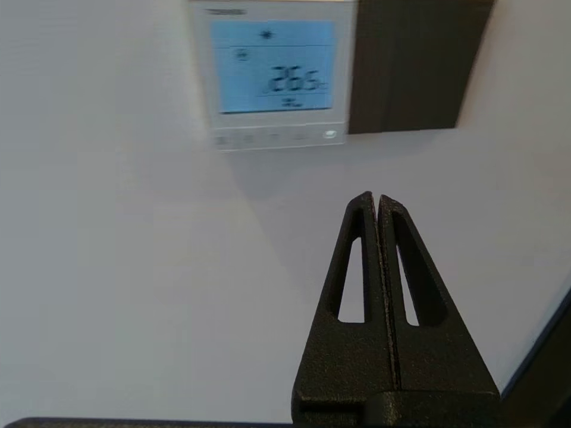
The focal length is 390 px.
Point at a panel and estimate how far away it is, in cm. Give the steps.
Position in the image: (272, 74)
Edge pixels: (200, 75), (350, 75)
Size in pixels = 350 - 200 = 150 px
Physical size: about 8.3 cm
Distance = focal length * physical size / size in pixels = 390 * 8.3 / 150 = 21.6 cm
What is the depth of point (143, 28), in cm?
19.7
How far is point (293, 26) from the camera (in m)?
0.202
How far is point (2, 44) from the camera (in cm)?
18.6
